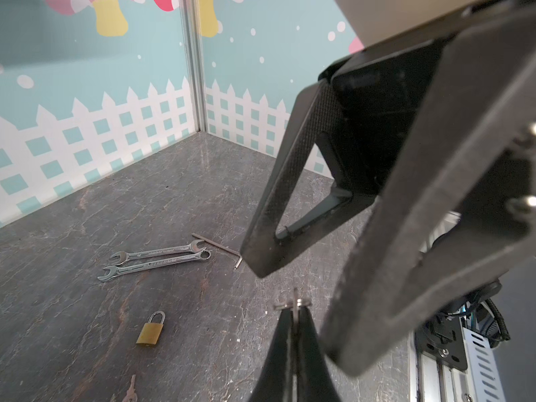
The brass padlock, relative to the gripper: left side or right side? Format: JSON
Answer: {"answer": "left"}
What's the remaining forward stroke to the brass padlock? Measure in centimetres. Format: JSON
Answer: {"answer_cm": 13.6}
